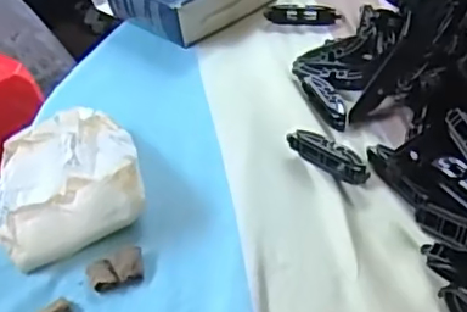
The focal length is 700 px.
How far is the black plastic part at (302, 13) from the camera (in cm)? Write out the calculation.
Opposite edges: (263, 14), (342, 15)
Physical size ≈ 8.5 cm
Size in the image = √((342 − 263)² + (15 − 14)²) = 79 px
Depth = focal length × physical size ÷ size in the image = 700 × 8.5 ÷ 79 = 75.3 cm
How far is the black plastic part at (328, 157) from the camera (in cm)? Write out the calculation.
Opposite edges: (289, 132), (367, 179)
Physical size ≈ 7.1 cm
Size in the image = √((367 − 289)² + (179 − 132)²) = 91 px
Depth = focal length × physical size ÷ size in the image = 700 × 7.1 ÷ 91 = 54.6 cm
